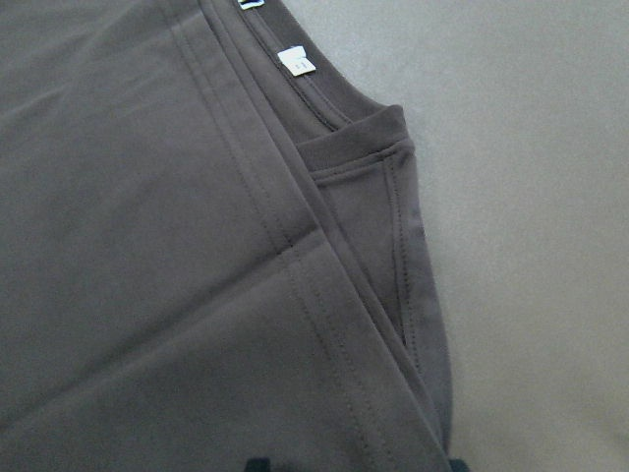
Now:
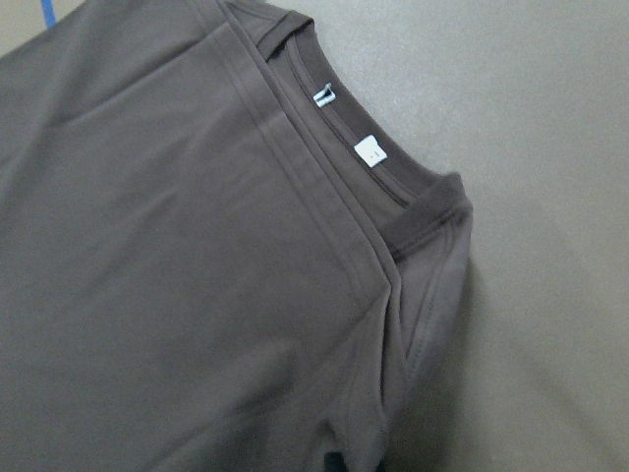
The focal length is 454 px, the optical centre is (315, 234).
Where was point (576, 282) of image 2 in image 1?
[561, 280]
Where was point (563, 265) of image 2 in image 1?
[544, 256]
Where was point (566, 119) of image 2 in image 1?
[545, 79]
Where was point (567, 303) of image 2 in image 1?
[550, 307]
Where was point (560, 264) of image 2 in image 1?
[540, 255]
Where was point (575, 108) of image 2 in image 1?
[556, 67]
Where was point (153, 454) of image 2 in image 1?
out of view
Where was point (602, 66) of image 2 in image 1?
[587, 22]
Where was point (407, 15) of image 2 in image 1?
out of view
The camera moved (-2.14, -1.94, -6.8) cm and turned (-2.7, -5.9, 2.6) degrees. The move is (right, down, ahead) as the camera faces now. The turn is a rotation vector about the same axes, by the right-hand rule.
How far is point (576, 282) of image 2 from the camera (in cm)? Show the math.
Match in image 1: (561, 280)
Lens distortion: small
With the camera's turn undone = (561, 280) rotated by (2.7, 5.9, -2.6) degrees = (626, 248)
Disparity in x = 626 - 576 = 50 px
Pixels from centre = 626 - 315 = 311 px
Depth = (focal length × move right - pixels from centre × move ahead) / disparity = (454 × (-2.14) - 311 × (-6.8)) / 50 = (-971.56 - (-2114.8)) / 50 = 1143.24 / 50 = 22.9 cm
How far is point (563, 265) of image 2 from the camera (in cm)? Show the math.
Match in image 1: (544, 256)
Lens distortion: small
With the camera's turn undone = (544, 256) rotated by (2.7, 5.9, -2.6) degrees = (606, 223)
Disparity in x = 606 - 563 = 43 px
Pixels from centre = 606 - 315 = 291 px
Depth = (focal length × move right - pixels from centre × move ahead) / disparity = (454 × (-2.14) - 291 × (-6.8)) / 43 = (-971.56 - (-1978.8)) / 43 = 1007.24 / 43 = 23.4 cm
